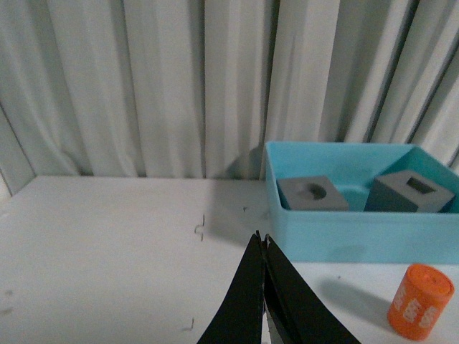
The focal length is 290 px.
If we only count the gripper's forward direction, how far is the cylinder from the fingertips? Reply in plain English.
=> That'd be 0.123 m.
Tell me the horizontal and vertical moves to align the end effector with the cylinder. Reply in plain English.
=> It needs 0.203 m to the right and 0.207 m down.
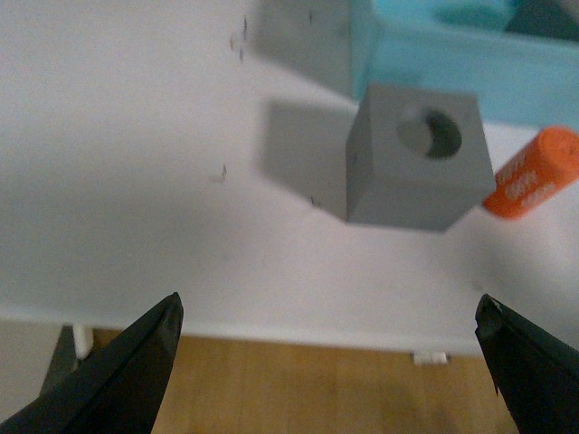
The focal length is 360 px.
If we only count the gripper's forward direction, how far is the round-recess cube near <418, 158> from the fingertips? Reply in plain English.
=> That'd be 0.171 m.
